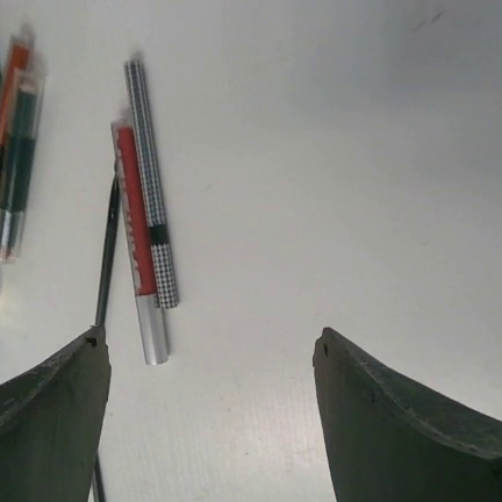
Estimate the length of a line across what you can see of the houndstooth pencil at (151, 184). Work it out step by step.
Physical size: about 13.2 cm
Opposite edges: (133, 57), (169, 308)
Size in the image = sqrt((169 - 133)^2 + (308 - 57)^2) = 254 px
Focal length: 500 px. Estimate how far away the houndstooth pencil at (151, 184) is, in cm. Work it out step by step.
Depth = focal length * physical size / size in the image = 500 * 13.2 / 254 = 26.0 cm
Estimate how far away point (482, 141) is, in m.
0.186
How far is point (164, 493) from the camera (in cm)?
30.8
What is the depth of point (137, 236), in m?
0.268
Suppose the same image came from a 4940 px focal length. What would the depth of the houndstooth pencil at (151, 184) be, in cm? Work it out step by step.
Depth = focal length * physical size / size in the image = 4940 * 13.2 / 254 = 256.7 cm
